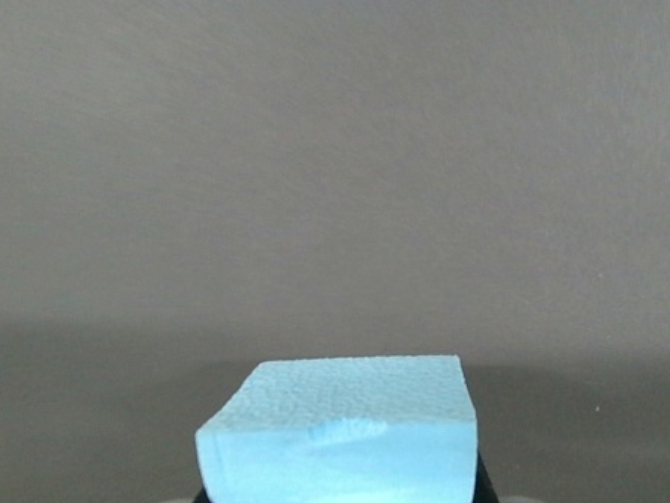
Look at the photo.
> Now find how far the blue block at (344, 485) is from the point at (581, 21). In cm, please. A rough figure will do.
17 centimetres
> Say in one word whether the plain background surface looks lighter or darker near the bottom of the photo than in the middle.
Darker
> Camera distance of the blue block at (344, 485), in cm? A rough figure will do.
12 centimetres
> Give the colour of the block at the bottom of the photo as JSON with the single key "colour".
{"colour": "light blue"}
> Camera-to-point at (143, 258) range, in cm? A rough figure will do.
22 centimetres
> distance camera the point at (526, 231)
In cm, please. A rough figure will do.
20 centimetres
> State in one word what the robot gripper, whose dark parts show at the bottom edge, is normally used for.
Grasping
